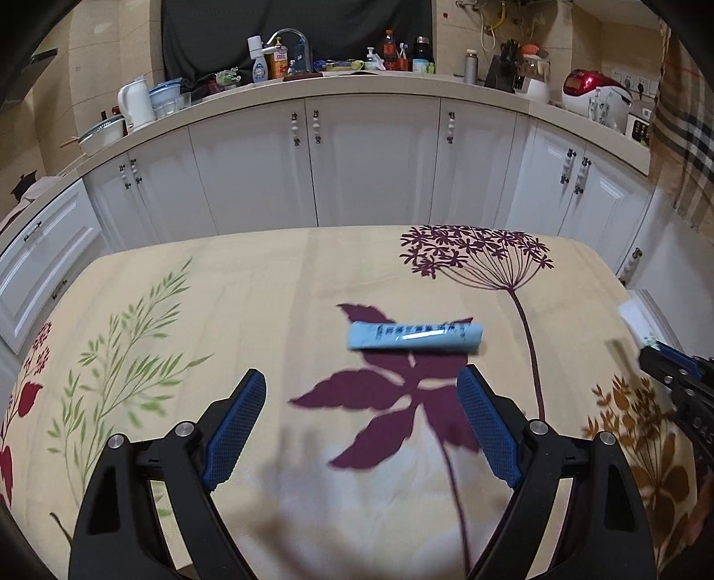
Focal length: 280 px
Checking: how far is the point at <450, 480> from the point at <381, 399>? Report lengths in centimetres. Reply in plain English.
Answer: Looks like 6.1 centimetres.
Depth check: is the point at <213, 323> in front of the point at <450, 480> from the camera's point of view? Reply YES or NO.
Answer: NO.
What distance separates the point at <460, 517> from the camera? Report lengths in centimetres. Reply in plain English.
Answer: I'd estimate 9.7 centimetres.
Straight-line distance, the point at <195, 220> to the point at <213, 323>? Report lengths in centimetres. Reply in plain English.
Answer: Approximately 100.7 centimetres.
